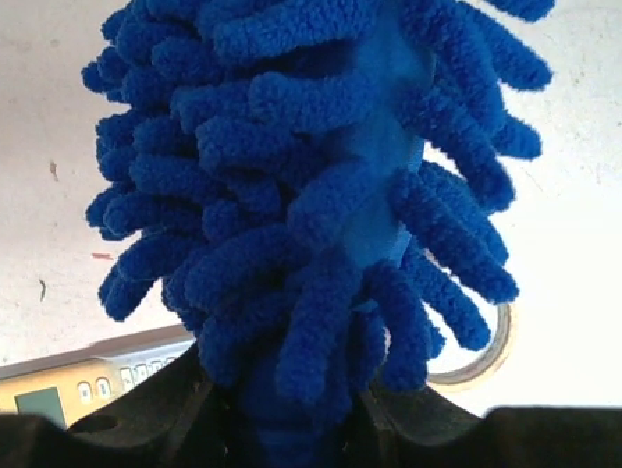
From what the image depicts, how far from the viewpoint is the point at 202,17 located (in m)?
0.10

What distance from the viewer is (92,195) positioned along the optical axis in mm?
310

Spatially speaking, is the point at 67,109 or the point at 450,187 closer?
the point at 450,187

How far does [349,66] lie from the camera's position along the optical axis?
9.2cm

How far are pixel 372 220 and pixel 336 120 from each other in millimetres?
19

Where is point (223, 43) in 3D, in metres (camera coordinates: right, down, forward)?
(-0.014, -0.030, 0.086)

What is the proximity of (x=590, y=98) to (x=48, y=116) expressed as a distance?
350mm

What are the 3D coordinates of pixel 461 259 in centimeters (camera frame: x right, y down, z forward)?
(2.5, 0.4, 9.2)

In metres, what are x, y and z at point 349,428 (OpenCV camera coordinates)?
(0.007, 0.034, 0.095)

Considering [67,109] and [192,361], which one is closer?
[192,361]

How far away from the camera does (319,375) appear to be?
0.09m

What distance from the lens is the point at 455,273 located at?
0.09 meters

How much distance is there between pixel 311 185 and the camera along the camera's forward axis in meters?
0.09

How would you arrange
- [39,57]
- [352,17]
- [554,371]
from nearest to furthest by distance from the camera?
[352,17]
[39,57]
[554,371]

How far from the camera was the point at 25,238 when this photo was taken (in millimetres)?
302

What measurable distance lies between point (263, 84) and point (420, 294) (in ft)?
0.16

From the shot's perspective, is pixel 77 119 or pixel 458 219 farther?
pixel 77 119

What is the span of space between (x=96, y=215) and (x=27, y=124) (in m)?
0.23

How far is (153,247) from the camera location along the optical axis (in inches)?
4.15

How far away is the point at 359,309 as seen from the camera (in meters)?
0.10

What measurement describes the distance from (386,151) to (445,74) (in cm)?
1.7

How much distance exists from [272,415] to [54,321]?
0.832 feet

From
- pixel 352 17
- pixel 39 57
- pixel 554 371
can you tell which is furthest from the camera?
pixel 554 371
